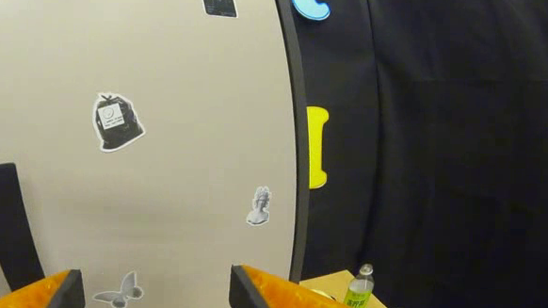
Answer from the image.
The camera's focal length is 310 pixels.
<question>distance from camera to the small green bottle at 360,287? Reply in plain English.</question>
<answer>Maybe 63 cm.</answer>
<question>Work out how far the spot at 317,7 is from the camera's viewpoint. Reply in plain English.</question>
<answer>The spot at 317,7 sits about 105 cm away.</answer>
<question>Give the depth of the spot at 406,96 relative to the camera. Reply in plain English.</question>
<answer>The camera is 111 cm from the spot at 406,96.</answer>
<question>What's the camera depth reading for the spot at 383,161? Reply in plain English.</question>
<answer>Depth: 123 cm.</answer>
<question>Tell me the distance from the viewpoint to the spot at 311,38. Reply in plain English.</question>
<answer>Approximately 106 cm.</answer>
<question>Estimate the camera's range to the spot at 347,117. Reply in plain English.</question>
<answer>Somewhere near 116 cm.</answer>
